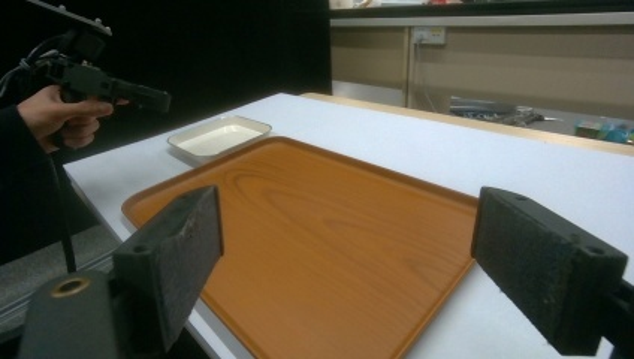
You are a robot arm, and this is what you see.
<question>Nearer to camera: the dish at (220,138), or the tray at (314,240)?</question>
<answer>The tray</answer>
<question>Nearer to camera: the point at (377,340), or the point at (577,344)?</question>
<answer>The point at (577,344)</answer>
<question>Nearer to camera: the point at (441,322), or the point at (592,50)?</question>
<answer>The point at (441,322)</answer>
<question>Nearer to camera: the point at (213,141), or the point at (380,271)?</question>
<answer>The point at (380,271)</answer>
